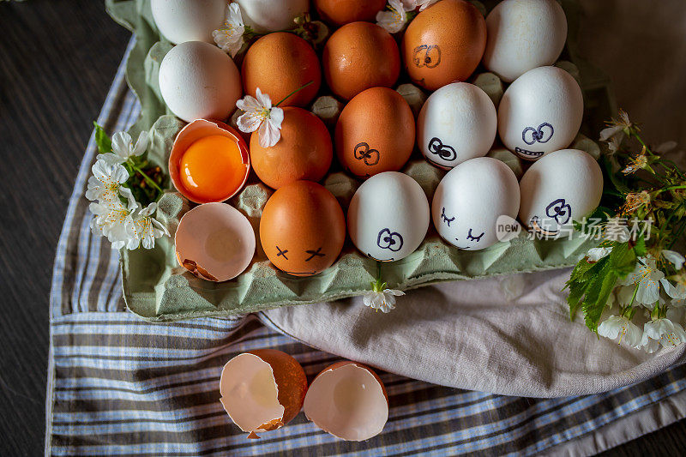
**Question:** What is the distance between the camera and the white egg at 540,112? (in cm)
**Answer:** 32.8

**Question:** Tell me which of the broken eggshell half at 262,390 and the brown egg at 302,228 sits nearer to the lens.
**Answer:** brown egg

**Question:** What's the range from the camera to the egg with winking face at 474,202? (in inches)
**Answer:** 12.6

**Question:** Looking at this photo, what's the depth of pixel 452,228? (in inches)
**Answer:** 13.0

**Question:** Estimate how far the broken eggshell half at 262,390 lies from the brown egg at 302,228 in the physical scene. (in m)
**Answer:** 0.117

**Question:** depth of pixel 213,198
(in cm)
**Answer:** 34.4

